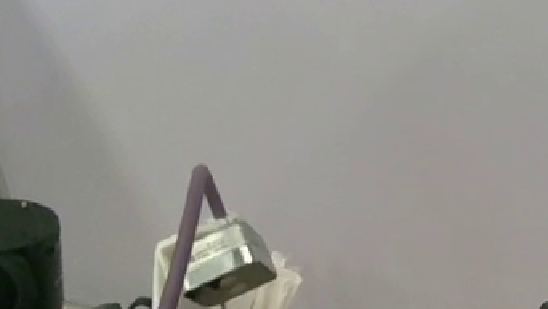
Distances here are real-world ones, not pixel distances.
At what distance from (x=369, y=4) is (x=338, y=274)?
35.4 centimetres

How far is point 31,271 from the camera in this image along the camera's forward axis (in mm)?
316

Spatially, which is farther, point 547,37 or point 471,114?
point 471,114

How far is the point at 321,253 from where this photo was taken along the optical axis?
0.90 m

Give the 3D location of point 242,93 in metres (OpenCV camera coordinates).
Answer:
(-0.036, -0.073, 0.868)

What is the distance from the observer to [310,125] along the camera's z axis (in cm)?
84.1

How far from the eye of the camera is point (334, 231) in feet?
2.89

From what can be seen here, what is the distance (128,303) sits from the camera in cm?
110.3

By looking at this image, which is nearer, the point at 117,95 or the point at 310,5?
the point at 310,5

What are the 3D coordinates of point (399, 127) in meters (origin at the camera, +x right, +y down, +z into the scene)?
(0.145, -0.030, 0.788)

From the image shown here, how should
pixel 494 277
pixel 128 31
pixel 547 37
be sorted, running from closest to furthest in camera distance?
pixel 547 37 → pixel 494 277 → pixel 128 31

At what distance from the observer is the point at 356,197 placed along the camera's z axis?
849 mm

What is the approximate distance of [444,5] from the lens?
716 millimetres

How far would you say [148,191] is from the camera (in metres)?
1.00

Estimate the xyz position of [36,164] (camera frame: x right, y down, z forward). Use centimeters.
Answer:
(-35.1, 1.7, 107.8)

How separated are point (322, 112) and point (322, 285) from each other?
0.802 ft

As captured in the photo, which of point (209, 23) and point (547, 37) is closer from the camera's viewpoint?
point (547, 37)

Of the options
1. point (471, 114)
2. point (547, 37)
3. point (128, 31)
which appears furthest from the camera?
point (128, 31)

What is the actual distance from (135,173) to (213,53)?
23.4 cm

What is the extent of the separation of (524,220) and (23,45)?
2.308 feet

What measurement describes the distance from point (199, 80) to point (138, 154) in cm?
16.0

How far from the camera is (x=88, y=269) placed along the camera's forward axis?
1121 millimetres

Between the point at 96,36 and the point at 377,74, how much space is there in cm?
38.2
